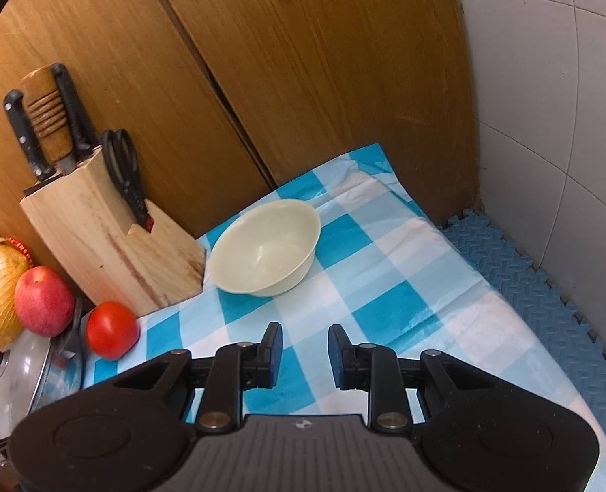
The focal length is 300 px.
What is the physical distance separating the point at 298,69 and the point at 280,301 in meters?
0.261

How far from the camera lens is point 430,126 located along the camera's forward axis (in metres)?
0.420

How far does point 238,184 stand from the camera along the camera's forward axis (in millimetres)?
386

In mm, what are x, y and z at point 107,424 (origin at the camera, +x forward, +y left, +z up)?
(45, 41, -37)

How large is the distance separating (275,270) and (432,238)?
0.157m

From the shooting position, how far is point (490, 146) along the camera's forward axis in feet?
1.483

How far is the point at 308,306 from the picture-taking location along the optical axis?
0.265 metres

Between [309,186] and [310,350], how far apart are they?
0.714 feet

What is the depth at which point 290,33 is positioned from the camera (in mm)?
279

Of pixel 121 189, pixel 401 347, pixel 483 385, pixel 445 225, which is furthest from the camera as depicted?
pixel 445 225

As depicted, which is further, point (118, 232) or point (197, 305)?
point (197, 305)

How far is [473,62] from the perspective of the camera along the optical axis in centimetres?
36.3

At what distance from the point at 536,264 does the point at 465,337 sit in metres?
0.436

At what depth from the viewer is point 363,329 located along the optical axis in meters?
0.230

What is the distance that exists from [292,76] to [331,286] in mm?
241

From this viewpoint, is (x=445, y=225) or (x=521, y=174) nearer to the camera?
(x=521, y=174)

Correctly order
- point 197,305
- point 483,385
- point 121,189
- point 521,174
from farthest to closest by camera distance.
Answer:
point 521,174, point 197,305, point 121,189, point 483,385

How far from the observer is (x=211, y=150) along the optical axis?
13.56 inches

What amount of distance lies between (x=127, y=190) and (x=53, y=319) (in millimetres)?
174

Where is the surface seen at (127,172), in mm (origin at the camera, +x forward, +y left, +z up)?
(256, 172, 74)

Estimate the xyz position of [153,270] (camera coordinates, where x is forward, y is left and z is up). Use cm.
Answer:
(29.9, 16.2, -2.5)

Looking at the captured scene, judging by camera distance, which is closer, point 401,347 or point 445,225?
point 401,347

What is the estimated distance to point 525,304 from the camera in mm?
430
